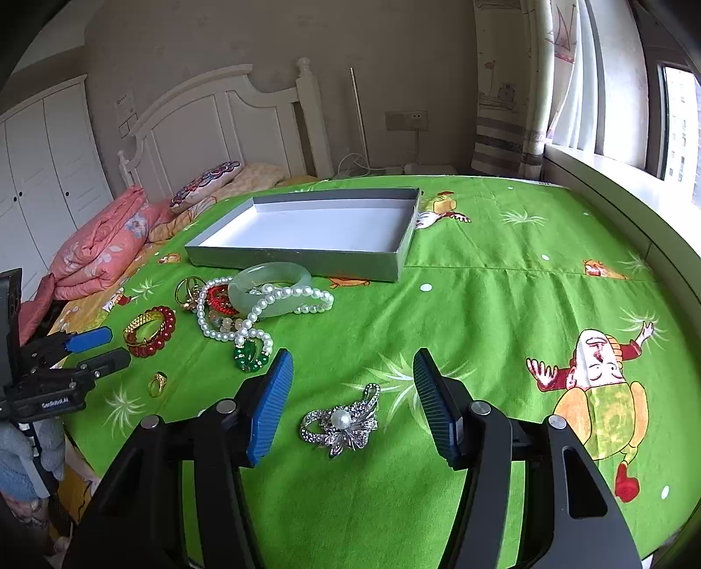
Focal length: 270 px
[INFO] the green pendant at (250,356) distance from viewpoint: 19.4 centimetres
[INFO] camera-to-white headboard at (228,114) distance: 100.4 centimetres
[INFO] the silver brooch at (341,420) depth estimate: 13.8 centimetres
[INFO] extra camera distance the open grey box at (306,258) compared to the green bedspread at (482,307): 5.6 centimetres
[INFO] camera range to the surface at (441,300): 21.7 centimetres
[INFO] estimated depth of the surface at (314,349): 19.8 centimetres
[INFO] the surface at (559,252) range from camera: 23.8 centimetres
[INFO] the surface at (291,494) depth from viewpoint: 11.6 centimetres
